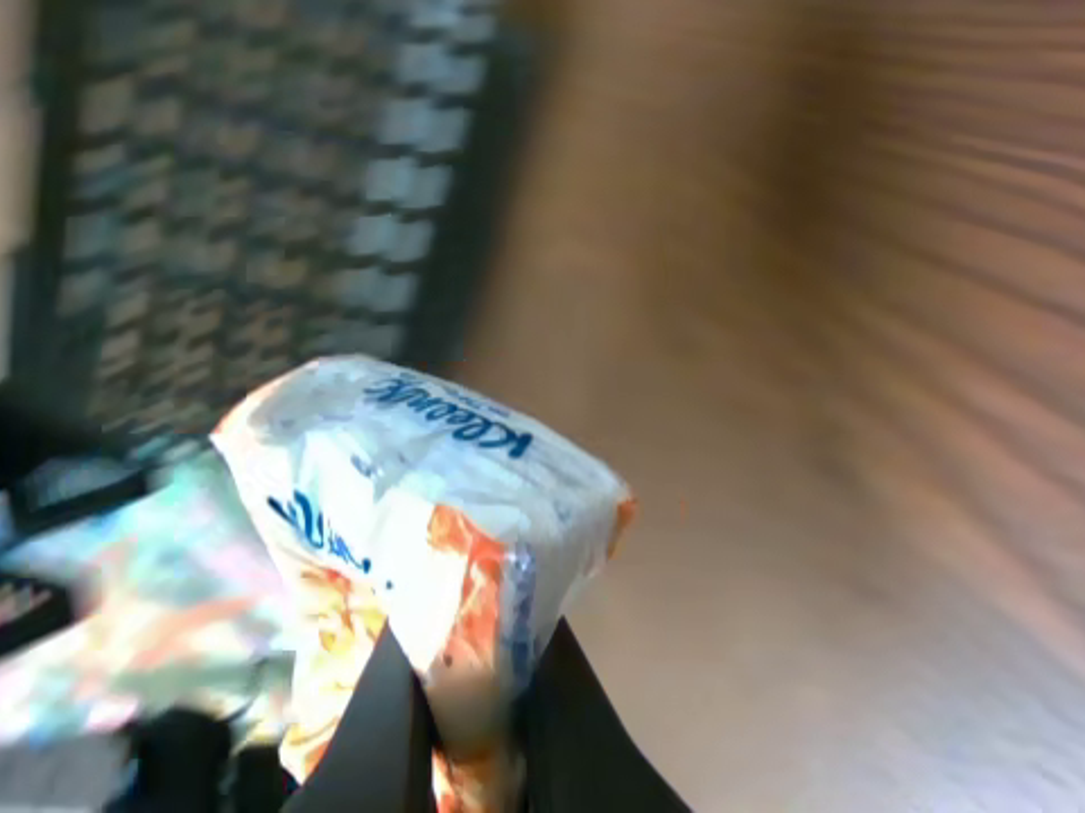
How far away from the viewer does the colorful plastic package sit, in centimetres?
7.9 centimetres

